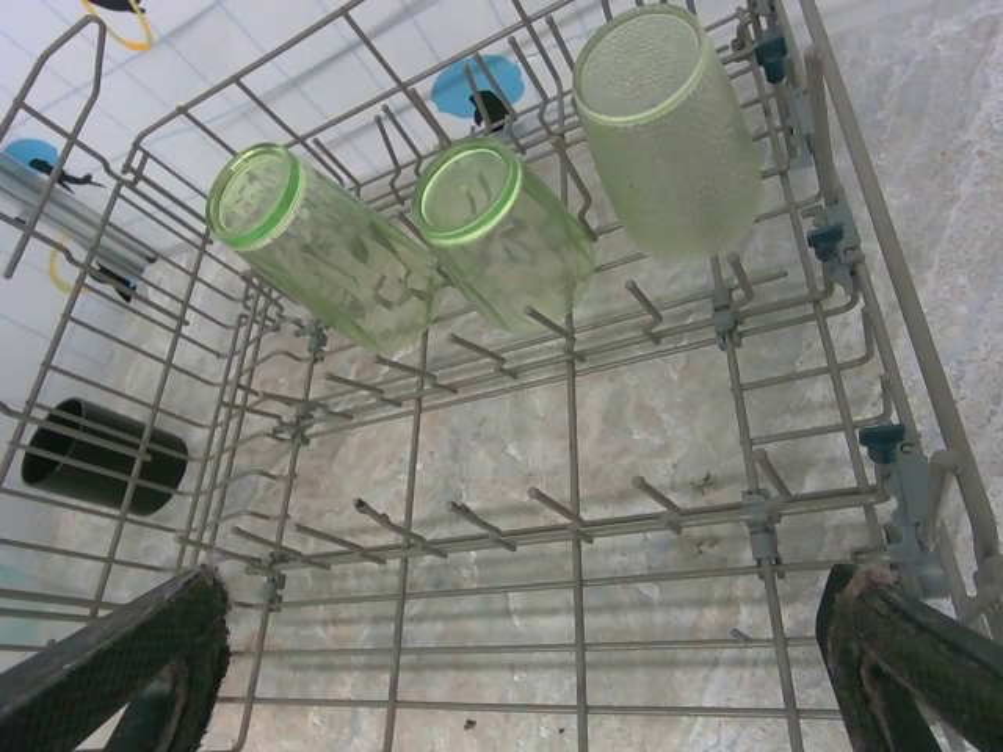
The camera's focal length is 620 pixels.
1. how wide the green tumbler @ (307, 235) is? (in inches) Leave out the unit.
2.7
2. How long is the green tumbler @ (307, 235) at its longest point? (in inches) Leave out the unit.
6.1
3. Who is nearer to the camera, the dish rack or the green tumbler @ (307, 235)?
green tumbler
